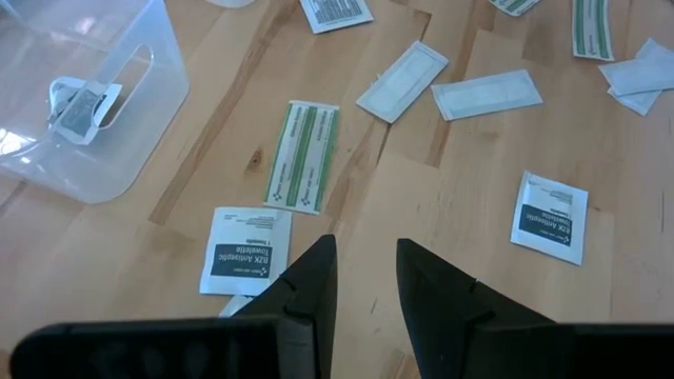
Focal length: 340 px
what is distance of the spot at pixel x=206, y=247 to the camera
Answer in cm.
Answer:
22.0 centimeters
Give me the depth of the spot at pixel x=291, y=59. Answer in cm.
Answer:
28.4 centimeters
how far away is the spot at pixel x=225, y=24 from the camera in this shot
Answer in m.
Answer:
0.295 meters
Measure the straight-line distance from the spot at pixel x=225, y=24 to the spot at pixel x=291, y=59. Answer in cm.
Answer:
6.9 centimeters
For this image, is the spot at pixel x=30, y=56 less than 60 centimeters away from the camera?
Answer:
yes
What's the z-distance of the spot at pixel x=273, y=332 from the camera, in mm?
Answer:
36 millimeters
